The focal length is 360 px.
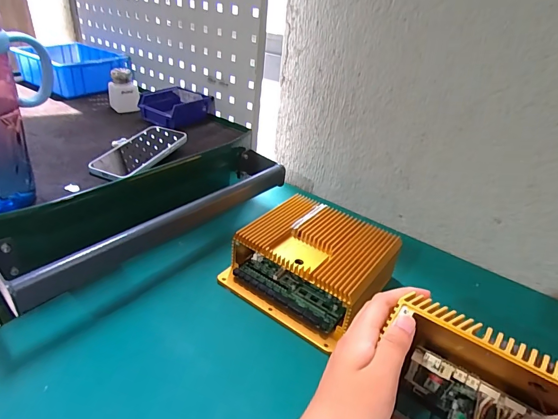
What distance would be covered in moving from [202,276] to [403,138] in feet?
1.263

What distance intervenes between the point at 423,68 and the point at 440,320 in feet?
1.325

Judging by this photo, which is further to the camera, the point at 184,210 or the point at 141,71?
the point at 141,71

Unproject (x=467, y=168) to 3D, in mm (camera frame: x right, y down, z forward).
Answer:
(275, -61, 558)

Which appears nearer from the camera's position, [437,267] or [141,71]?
[437,267]

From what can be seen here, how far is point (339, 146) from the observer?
2.223ft

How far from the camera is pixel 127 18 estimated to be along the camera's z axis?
77.4 cm

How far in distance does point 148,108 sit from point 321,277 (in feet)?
1.542

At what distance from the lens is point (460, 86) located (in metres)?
0.528

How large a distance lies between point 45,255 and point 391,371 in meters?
0.437

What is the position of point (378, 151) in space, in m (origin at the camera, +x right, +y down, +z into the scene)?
(0.168, -0.099, 0.638)

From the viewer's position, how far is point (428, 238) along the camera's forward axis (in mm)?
635

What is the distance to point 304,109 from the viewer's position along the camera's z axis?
2.266ft

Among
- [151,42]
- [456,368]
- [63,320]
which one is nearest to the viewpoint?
[456,368]

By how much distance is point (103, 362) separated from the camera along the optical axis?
1.286ft

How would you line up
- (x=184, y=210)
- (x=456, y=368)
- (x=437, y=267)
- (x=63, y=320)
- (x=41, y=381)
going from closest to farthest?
(x=456, y=368) → (x=41, y=381) → (x=63, y=320) → (x=184, y=210) → (x=437, y=267)

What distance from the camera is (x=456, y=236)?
0.601m

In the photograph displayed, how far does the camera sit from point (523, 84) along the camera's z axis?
19.14 inches

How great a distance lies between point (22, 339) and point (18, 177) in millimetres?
184

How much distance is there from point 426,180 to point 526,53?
20.6cm

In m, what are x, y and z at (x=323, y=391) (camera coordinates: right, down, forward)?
(0.030, 0.126, 0.257)

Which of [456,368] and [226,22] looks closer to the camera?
[456,368]

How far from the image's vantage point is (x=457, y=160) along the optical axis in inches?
22.18
